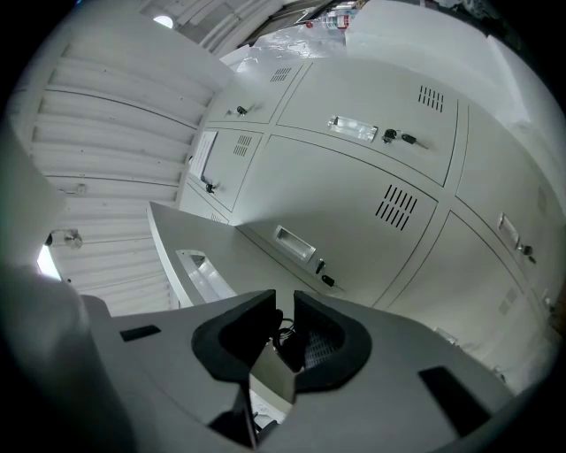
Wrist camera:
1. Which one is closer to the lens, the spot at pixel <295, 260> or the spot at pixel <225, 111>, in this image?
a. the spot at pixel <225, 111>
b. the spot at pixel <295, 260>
b
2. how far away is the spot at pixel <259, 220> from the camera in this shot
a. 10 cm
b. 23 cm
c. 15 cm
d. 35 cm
d
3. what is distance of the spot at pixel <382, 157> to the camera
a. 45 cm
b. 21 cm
b
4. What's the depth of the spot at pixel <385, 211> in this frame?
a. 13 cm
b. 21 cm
b
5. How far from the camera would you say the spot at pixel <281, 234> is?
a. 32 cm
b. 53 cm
a
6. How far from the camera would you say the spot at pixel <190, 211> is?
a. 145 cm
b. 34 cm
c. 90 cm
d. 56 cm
d
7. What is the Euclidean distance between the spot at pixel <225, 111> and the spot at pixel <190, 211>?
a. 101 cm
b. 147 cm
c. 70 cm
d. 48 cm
d
